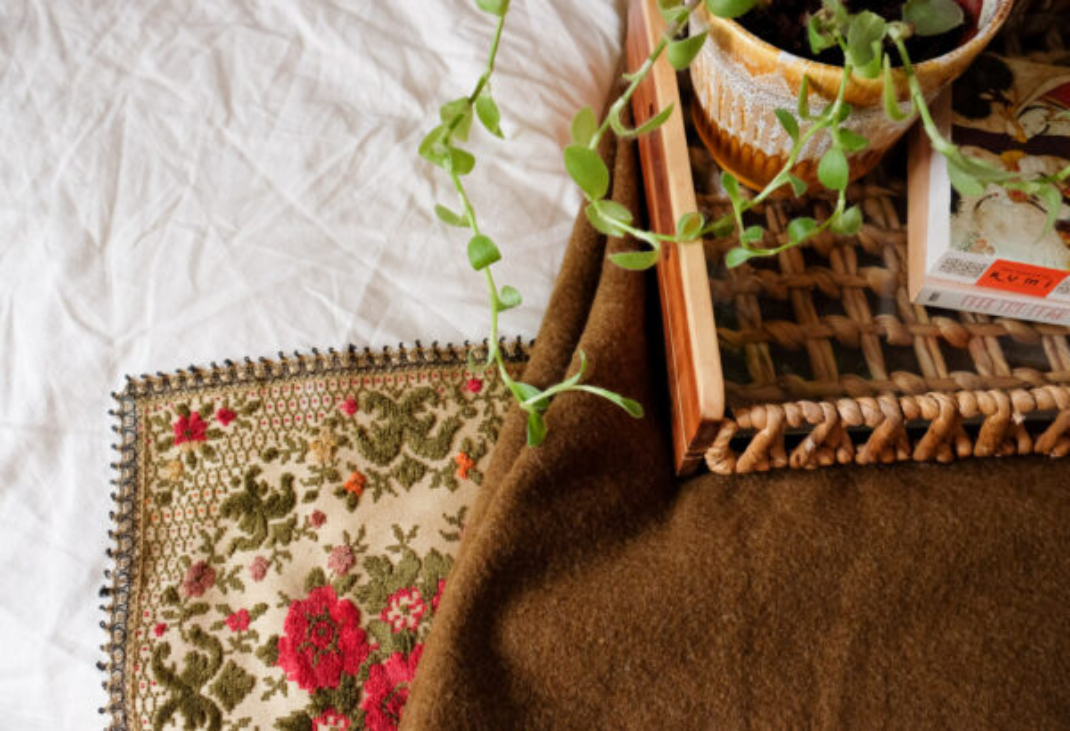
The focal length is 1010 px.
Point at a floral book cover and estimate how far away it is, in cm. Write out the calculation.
Pixel: (997, 218)
Endpoints: (983, 311), (1008, 57)
Span in pixels = √((1008 - 983)² + (311 - 57)²) = 255 px
True span ≈ 15.5 cm
Distance from the camera = focal length × true span / span in pixels = 1010 × 15.5 / 255 = 61.4 cm
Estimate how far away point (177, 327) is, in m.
0.741
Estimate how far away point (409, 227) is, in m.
0.766
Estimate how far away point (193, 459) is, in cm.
71.8
